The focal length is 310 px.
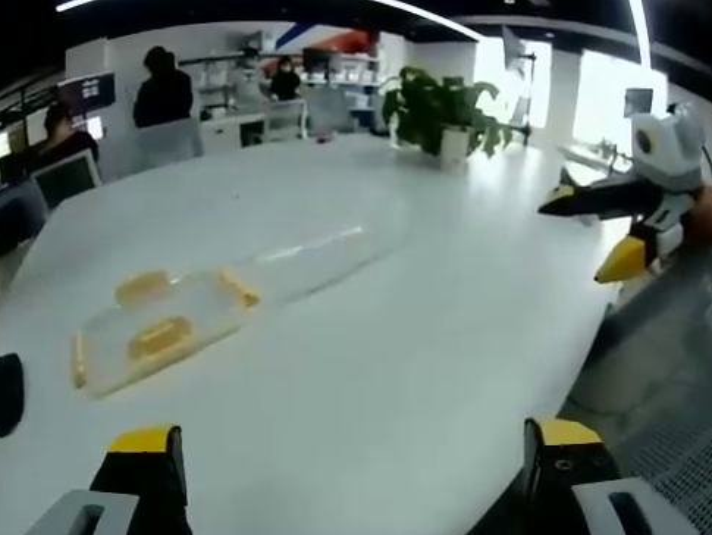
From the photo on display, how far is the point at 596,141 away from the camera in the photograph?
3645 millimetres

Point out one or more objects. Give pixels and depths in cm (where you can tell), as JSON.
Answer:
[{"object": "black mouse", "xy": [0, 391]}, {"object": "potted plant", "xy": [442, 113], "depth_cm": 71.6}, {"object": "white table", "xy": [361, 369], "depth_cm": 23.1}]

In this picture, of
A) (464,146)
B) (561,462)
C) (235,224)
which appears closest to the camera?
(561,462)

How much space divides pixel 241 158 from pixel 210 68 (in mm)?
4476

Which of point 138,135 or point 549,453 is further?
point 138,135

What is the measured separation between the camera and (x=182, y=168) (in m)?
0.837

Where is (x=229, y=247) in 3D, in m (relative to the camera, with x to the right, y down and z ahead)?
(-0.166, -0.027, 0.388)

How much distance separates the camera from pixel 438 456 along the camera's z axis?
0.169 m

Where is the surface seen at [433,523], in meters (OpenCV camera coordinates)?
(0.045, 0.145, 0.129)

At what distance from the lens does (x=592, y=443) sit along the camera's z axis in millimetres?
65

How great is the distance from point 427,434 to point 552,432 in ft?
0.388

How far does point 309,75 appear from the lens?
3.996m

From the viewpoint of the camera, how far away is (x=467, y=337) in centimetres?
26.3

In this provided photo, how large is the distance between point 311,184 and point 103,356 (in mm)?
512

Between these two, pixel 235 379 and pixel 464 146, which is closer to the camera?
pixel 235 379

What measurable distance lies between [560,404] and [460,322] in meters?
0.123

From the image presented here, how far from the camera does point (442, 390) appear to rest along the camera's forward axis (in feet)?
0.704

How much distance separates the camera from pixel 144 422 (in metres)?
0.169
